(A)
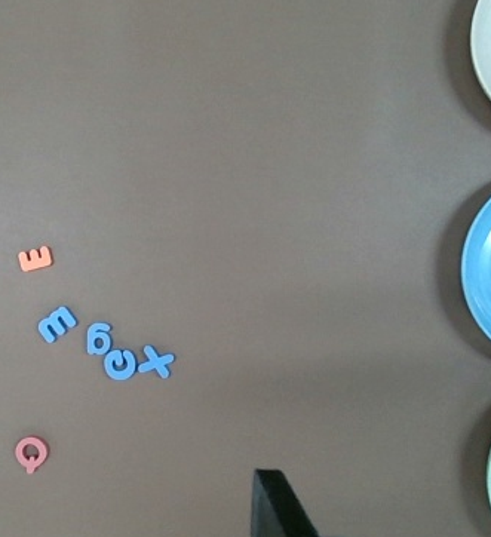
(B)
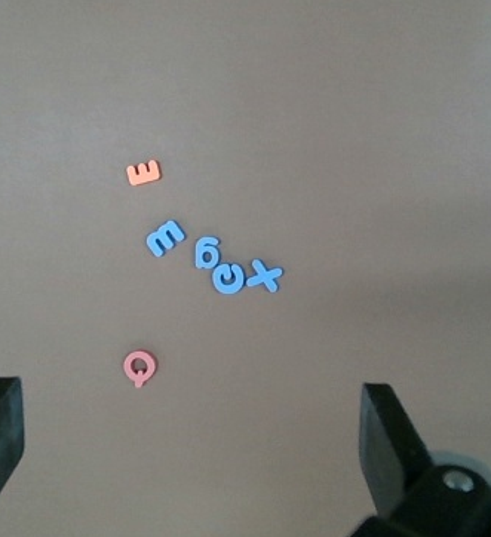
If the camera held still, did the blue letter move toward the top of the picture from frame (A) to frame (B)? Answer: Yes
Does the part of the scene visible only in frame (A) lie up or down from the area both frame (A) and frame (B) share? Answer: Up
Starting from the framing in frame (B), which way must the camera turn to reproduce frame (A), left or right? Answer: Right
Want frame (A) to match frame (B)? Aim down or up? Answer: Down
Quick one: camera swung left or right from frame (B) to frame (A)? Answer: Right
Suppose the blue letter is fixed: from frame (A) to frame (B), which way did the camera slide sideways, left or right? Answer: Left
